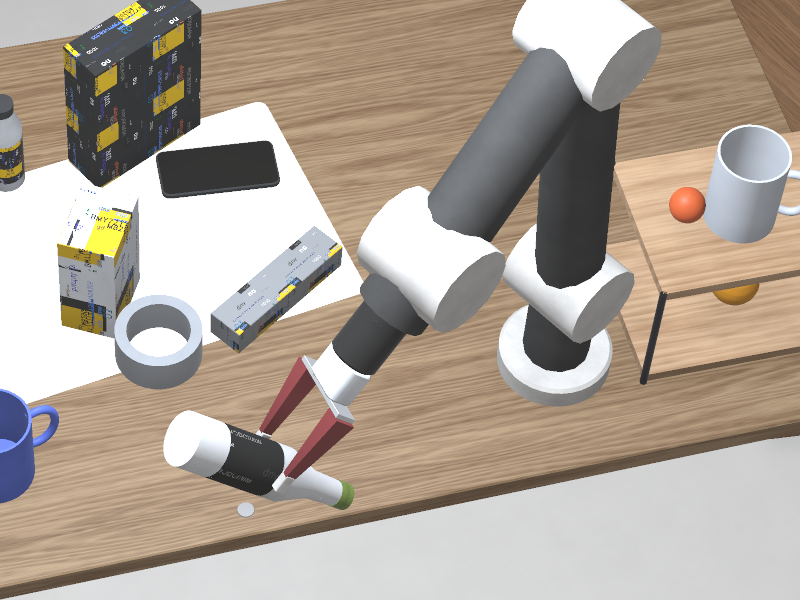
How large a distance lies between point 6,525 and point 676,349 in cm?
82.7

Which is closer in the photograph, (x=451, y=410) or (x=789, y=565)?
(x=451, y=410)

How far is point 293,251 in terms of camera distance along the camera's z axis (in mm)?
3462

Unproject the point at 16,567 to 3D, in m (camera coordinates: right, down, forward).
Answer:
(-0.432, 0.301, 3.223)

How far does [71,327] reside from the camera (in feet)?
11.221

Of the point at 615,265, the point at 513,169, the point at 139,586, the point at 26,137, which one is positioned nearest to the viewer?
the point at 513,169

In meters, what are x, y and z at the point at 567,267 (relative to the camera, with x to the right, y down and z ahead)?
(0.188, -0.036, 3.212)

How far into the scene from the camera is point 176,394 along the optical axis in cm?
337.5

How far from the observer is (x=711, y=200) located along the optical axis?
3317mm

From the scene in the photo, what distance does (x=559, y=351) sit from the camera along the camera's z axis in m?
3.354

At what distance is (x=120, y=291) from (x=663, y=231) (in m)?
0.641

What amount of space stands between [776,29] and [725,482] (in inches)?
30.09

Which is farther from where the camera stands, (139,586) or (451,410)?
(139,586)

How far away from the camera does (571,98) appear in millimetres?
2888

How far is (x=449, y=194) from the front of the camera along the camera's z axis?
289.2 centimetres

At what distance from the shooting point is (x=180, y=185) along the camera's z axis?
3.550 meters

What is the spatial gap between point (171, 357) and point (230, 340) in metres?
0.091
